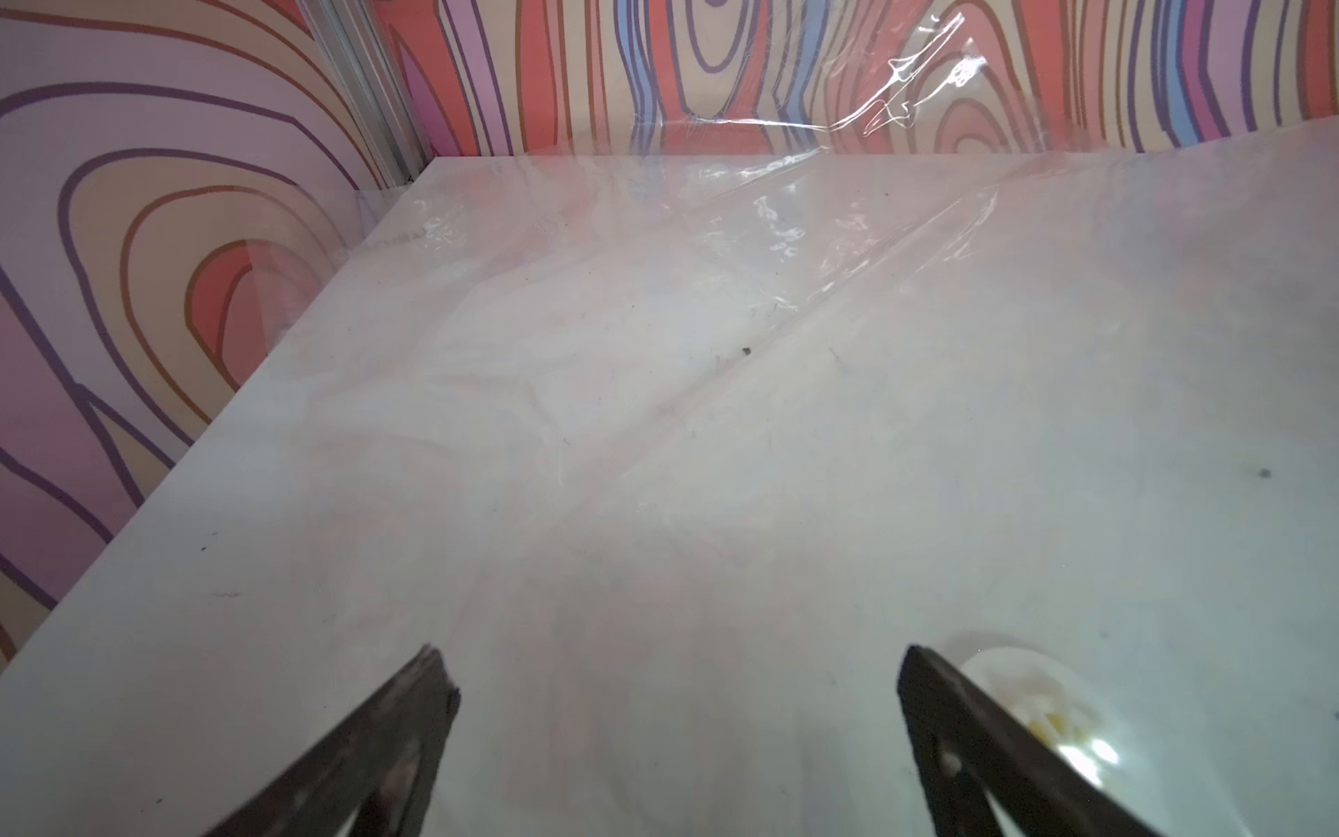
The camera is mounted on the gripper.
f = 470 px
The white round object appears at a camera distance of 14.3 cm.
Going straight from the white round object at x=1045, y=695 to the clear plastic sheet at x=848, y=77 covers 38.5 cm.
